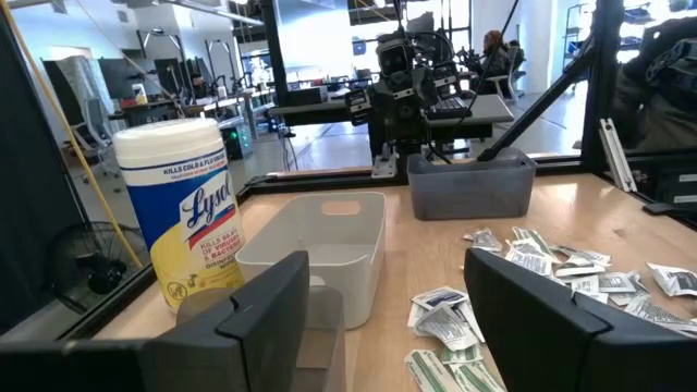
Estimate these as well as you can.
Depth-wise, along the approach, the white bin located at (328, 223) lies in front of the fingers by 14.8 inches.
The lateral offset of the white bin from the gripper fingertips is 1.8 inches to the left.
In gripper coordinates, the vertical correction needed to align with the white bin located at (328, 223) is 6.0 inches down.
